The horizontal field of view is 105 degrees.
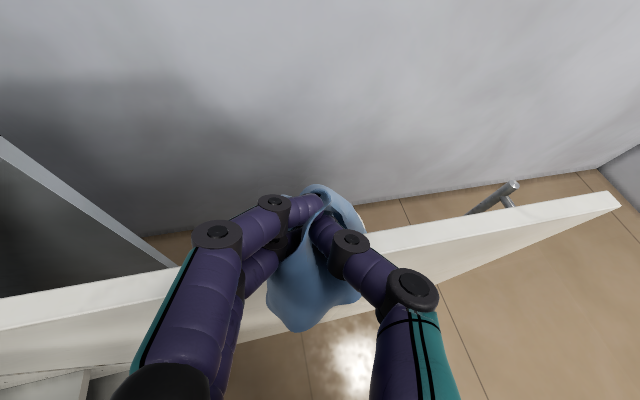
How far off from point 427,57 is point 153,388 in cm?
73.0

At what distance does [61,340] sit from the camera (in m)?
0.18

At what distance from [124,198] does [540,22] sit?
1.24m

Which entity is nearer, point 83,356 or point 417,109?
point 83,356

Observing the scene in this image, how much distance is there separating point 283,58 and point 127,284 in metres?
0.51

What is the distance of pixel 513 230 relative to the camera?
0.670 ft

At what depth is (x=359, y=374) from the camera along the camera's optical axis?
859 millimetres

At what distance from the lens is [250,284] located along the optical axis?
71 mm

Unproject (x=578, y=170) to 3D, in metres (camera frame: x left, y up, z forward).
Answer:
(-1.584, 0.181, 1.504)

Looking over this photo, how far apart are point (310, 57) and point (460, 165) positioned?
88.4cm

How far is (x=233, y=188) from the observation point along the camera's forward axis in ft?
2.86

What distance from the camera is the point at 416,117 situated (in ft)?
2.52

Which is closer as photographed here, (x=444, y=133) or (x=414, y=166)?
(x=444, y=133)

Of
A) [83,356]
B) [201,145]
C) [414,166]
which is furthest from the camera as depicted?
[414,166]

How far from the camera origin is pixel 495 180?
52.97 inches

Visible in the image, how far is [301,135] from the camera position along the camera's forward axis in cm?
72.4

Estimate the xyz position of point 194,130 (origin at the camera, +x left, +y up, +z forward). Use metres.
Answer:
(0.319, 0.177, 0.624)

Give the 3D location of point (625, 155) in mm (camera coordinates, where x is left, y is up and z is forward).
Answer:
(-1761, 257, 1415)

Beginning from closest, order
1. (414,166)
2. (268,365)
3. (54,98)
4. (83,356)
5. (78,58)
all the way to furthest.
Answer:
(83,356) → (78,58) → (54,98) → (268,365) → (414,166)

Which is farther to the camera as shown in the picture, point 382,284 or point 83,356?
point 83,356

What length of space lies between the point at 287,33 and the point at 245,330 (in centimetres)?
55.9

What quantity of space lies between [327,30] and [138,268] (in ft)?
2.35

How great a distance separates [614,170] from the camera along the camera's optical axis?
146.8 cm
